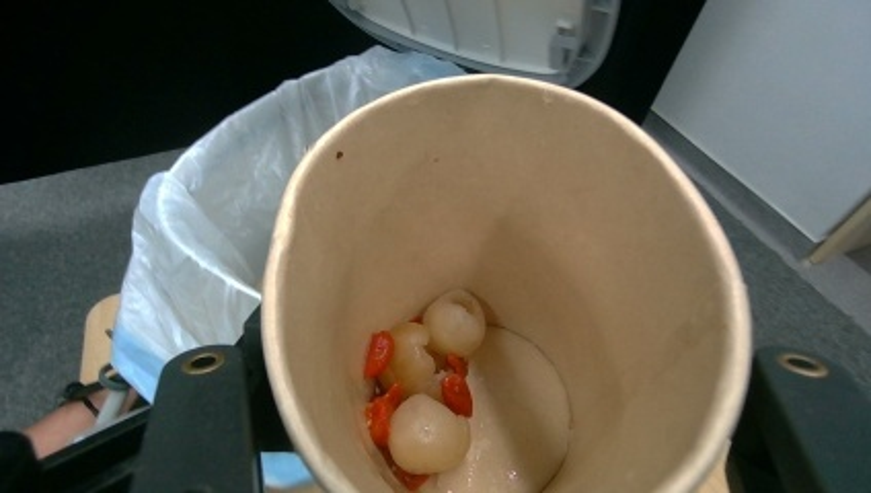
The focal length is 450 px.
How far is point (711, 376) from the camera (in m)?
0.066
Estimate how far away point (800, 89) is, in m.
1.230
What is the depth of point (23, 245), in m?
1.263
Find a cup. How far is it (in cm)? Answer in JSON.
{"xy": [494, 255], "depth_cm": 14.5}
